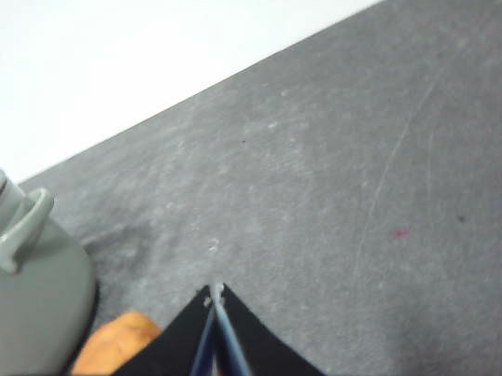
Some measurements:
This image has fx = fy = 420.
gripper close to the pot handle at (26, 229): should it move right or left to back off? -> Right.
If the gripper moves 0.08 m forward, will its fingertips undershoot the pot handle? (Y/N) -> Y.
